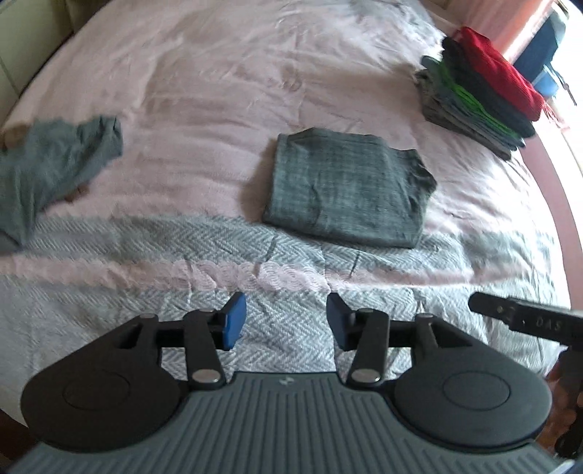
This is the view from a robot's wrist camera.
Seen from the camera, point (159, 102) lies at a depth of 43 cm.
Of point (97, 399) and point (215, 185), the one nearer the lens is point (97, 399).
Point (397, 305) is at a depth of 33 cm.
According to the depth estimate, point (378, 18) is 74 cm from the camera.
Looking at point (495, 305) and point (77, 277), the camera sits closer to point (495, 305).
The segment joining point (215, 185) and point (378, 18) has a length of 95 cm.
